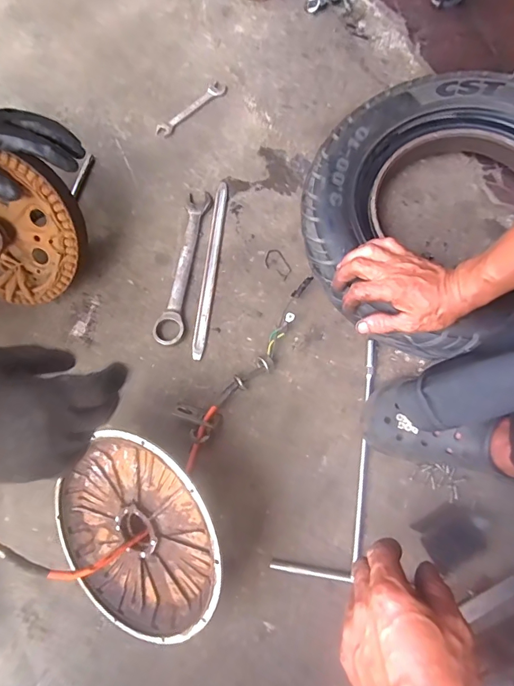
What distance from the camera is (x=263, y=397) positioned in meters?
0.560

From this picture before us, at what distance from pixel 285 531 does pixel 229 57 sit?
76.2 centimetres

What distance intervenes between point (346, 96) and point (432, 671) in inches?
28.52

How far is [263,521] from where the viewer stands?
0.516m

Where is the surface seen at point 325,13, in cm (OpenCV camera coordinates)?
(11.5, -55.6, 72.2)

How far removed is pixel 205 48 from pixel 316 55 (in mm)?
203

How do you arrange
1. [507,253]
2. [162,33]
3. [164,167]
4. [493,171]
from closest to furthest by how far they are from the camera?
[507,253], [493,171], [164,167], [162,33]

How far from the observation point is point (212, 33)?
75.5cm

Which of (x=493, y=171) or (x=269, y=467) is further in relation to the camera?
(x=493, y=171)

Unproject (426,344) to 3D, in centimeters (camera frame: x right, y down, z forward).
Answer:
(19.7, 0.2, 49.9)

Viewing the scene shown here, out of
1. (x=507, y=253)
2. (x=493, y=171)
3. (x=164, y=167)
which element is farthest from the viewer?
(x=164, y=167)

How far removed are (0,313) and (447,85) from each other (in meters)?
0.677

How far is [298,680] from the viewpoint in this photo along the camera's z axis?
0.472 metres

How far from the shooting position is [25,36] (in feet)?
2.524

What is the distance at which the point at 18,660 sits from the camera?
1.551ft

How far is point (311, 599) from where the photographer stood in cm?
49.4

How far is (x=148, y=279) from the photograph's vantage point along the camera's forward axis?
618mm

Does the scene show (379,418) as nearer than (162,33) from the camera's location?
Yes

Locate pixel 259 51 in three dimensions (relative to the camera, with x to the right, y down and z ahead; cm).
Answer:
(0.4, -49.6, 72.6)

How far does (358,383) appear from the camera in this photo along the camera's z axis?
0.564 metres

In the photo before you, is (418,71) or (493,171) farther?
(418,71)

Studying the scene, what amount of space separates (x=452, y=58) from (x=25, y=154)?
65.2 cm

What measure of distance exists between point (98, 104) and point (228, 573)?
751 mm
